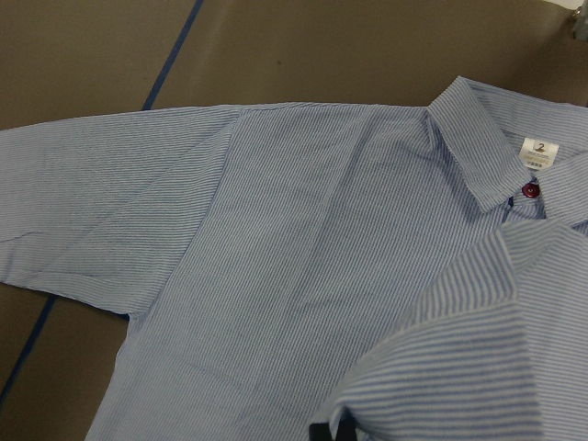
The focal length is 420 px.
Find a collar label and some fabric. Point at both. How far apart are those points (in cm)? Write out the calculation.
Collar label: pixel (537, 153), depth ≈ 34.6 cm
Fabric: pixel (264, 238), depth ≈ 38.0 cm
Offset in the image plane ≈ 23.6 cm
Depth offset = 38.0 − 34.6 = 3.4 cm
Straight-line distance = √(offset in the image plane² + depth offset²) = √(23.6² + 3.4²) = 23.8 cm
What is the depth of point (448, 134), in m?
0.353
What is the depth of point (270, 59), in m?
0.428
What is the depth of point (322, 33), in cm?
42.1
